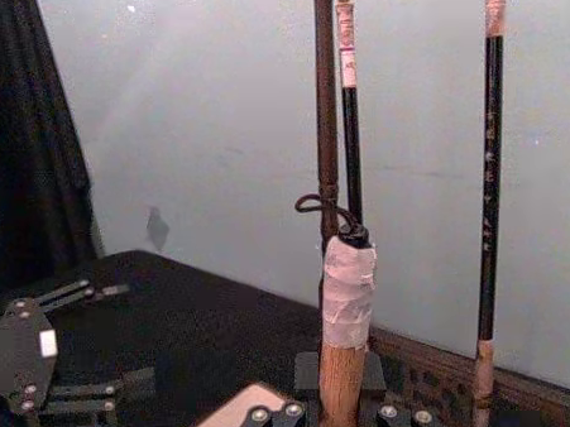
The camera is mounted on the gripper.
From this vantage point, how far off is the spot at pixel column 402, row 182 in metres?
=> roughly 0.467m
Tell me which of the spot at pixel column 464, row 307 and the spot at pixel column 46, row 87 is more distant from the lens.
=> the spot at pixel column 46, row 87
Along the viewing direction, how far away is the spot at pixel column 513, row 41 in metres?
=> roughly 0.363m
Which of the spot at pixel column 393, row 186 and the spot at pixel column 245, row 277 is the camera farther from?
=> the spot at pixel column 245, row 277
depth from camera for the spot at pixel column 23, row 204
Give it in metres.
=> roughly 0.873m
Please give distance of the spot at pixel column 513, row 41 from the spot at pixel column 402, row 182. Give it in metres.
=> roughly 0.157m
